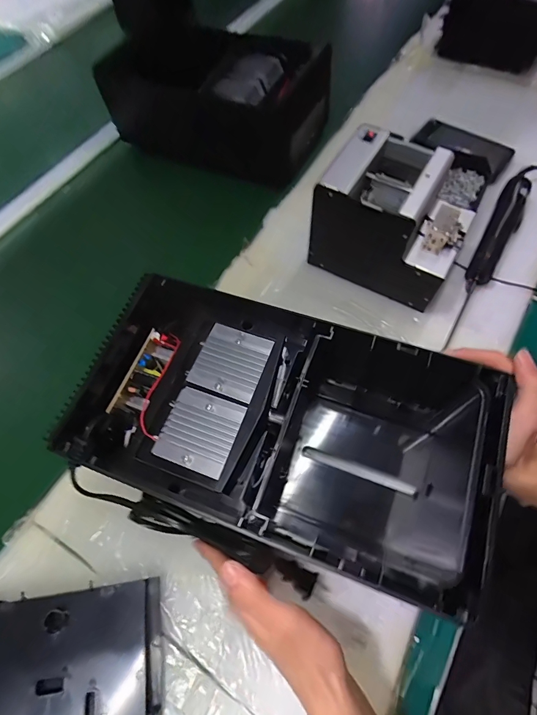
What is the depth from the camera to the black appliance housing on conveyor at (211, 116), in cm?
65.9
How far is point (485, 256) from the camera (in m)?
0.496
